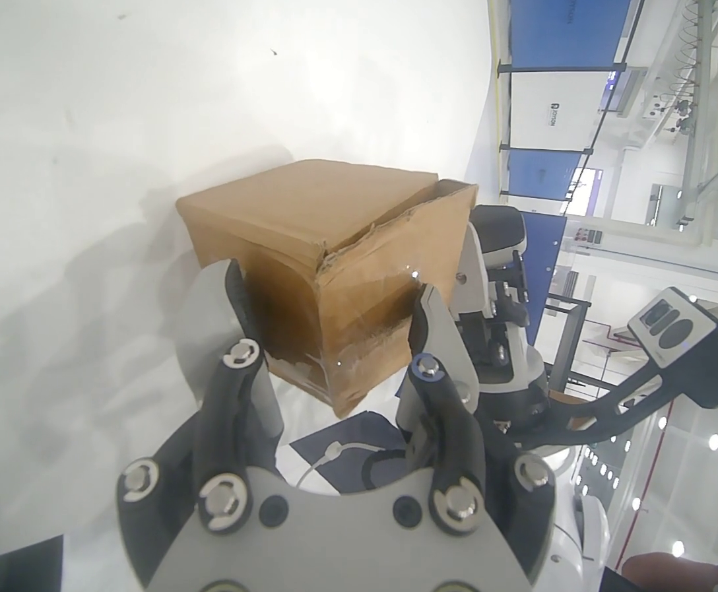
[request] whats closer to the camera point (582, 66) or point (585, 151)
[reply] point (582, 66)
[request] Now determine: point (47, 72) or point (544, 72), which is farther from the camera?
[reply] point (544, 72)
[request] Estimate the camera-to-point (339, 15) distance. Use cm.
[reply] 18.1
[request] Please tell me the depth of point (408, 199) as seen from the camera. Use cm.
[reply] 12.1
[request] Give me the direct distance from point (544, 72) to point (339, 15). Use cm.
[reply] 404.4
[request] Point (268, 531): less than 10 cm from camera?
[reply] yep
